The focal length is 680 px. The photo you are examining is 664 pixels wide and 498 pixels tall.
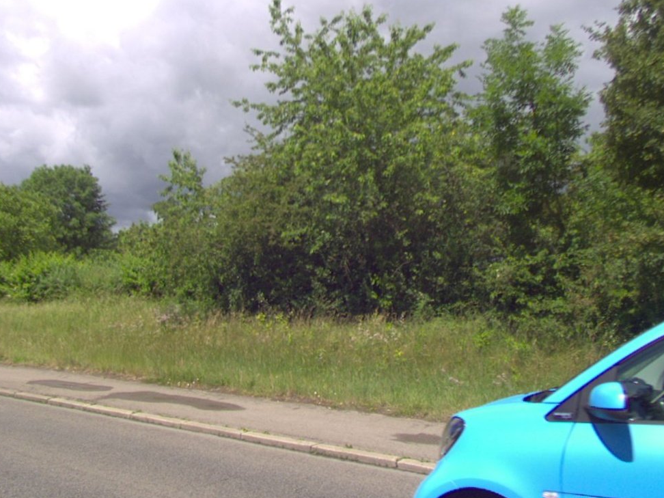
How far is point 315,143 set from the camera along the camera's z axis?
56.3 feet

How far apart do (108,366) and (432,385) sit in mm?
6156

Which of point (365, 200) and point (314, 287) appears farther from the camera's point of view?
point (314, 287)

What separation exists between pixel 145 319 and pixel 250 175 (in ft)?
16.0

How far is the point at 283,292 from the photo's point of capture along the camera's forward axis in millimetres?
16875

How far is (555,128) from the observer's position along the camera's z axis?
12.8 m

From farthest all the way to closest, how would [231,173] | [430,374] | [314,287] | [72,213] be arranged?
[72,213], [231,173], [314,287], [430,374]

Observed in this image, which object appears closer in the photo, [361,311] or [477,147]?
[477,147]

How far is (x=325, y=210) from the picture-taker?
51.4ft

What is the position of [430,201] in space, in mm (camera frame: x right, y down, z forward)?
(1855, -875, 13260)

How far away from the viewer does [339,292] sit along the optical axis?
15.1 m

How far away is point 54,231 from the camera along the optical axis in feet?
131

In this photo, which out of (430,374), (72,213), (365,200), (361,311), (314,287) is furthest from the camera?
(72,213)

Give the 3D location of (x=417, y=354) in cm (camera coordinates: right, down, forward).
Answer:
(151, 184, 1240)

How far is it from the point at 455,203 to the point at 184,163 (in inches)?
305

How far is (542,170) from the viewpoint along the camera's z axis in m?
12.4

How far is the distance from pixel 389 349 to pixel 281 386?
2973mm

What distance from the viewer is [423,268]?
1496 centimetres

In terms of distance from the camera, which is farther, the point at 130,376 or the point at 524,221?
the point at 524,221

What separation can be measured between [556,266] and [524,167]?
1841mm

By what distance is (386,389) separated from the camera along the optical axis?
952 centimetres

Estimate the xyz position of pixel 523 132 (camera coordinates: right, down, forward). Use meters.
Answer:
(3.38, -2.01, 12.63)

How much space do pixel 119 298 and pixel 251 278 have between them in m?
6.98
